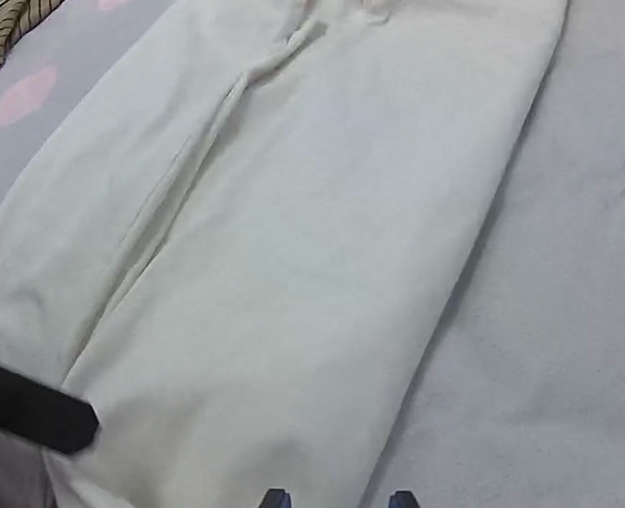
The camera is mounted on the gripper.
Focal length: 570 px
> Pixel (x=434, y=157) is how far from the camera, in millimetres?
274 mm.
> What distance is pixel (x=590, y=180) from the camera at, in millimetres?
248 mm.
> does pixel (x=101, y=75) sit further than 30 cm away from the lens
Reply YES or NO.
YES.
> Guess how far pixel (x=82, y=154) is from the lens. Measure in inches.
12.4 in.
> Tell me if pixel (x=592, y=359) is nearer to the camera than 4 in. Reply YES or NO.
NO.
